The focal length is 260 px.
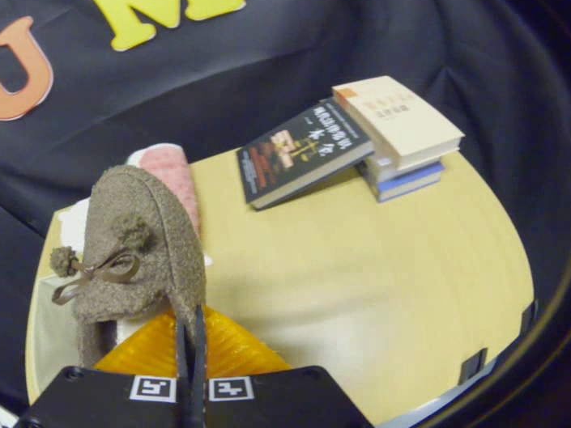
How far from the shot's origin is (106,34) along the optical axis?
36.2 centimetres

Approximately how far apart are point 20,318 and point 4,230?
1.402 ft

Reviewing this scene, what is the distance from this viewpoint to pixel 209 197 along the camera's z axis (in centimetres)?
57.2

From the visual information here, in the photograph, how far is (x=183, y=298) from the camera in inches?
4.84

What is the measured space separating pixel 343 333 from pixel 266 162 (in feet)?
1.313

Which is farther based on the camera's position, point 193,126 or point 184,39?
point 193,126

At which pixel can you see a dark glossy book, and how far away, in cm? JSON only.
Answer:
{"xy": [300, 152], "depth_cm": 50.2}

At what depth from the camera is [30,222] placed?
0.666m

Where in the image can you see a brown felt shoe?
[138, 245]

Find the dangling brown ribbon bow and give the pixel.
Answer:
(101,271)

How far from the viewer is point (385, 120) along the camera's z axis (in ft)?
1.509

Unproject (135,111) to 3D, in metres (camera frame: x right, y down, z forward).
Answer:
(-0.384, -0.319, 0.562)

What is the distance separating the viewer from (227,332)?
4.42 inches

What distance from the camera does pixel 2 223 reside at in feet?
1.773

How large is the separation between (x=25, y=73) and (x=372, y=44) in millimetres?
1029

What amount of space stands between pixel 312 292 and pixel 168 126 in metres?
0.605

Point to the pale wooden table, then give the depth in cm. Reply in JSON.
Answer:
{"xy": [389, 277], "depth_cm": 41.3}

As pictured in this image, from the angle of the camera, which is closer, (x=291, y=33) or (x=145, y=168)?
(x=145, y=168)

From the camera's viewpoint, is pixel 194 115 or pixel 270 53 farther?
pixel 194 115

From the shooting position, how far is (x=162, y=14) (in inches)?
14.98

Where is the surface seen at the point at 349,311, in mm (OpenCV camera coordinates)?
(115, 177, 388)
